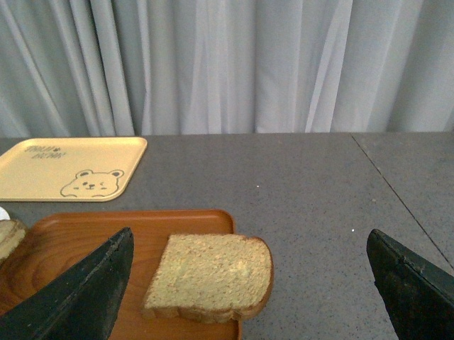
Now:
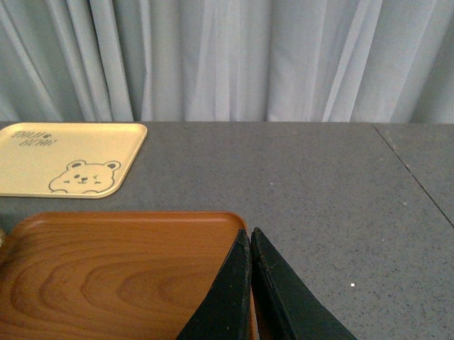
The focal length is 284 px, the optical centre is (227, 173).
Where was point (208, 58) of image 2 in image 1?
[200, 78]
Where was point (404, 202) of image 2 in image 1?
[373, 199]
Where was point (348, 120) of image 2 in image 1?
[328, 131]
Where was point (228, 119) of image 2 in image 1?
[219, 132]
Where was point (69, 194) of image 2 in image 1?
[79, 198]
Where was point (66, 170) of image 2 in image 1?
[75, 178]
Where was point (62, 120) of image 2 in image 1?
[69, 134]
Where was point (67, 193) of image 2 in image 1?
[76, 197]
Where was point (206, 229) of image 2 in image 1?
[200, 224]
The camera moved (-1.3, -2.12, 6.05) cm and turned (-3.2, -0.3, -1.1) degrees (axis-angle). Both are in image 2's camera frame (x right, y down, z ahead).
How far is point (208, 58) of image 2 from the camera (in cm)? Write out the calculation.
Same point in image 1: (200, 78)
Lens distortion: small
With the camera's turn undone = (200, 78) rotated by (3.2, 0.3, 1.1) degrees = (203, 60)
Shift in x = 203 − 208 = -5 px, too small to triangulate
Estimated depth ≈ 53.2 cm
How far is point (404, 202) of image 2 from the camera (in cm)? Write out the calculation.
Same point in image 1: (373, 199)
Lens distortion: small
With the camera's turn undone = (373, 199) rotated by (3.2, 0.3, 1.1) degrees = (374, 186)
Shift in x = 374 − 404 = -30 px
Pixels from centre = 374 − 227 = 147 px
Depth = (focal length × move right − pixels from centre × move ahead) ÷ shift = (284 × (-1.3) − 147 × 6.05) ÷ (-30) = (-369.2 − 889.35) ÷ (-30) = -1258.55 ÷ (-30) = 42.0 cm
